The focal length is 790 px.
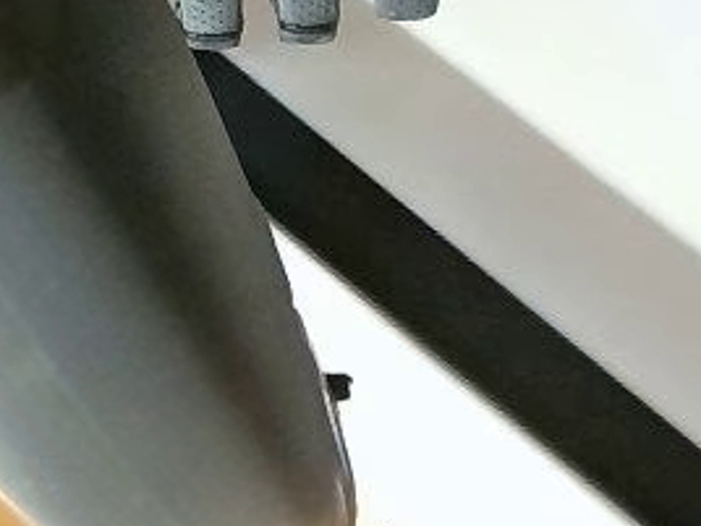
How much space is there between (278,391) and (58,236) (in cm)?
3.2

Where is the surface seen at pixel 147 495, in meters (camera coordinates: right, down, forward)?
(-0.021, 0.023, 0.078)

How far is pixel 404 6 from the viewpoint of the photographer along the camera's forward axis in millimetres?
179

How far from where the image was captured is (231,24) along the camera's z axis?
16.4 cm

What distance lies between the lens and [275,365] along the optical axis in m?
0.083

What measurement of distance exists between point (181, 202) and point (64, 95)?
0.051 feet

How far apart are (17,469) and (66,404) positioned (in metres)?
0.011

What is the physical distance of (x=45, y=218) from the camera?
2.33 inches

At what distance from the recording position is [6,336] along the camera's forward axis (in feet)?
0.207

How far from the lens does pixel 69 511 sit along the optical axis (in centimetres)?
7.7

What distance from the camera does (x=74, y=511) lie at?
77 mm

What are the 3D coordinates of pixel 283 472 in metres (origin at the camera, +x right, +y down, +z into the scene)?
(-0.008, 0.023, 0.087)

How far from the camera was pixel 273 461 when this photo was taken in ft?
0.282

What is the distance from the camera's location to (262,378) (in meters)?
0.081

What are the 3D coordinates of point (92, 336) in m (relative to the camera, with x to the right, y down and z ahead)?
(-0.022, 0.006, 0.066)
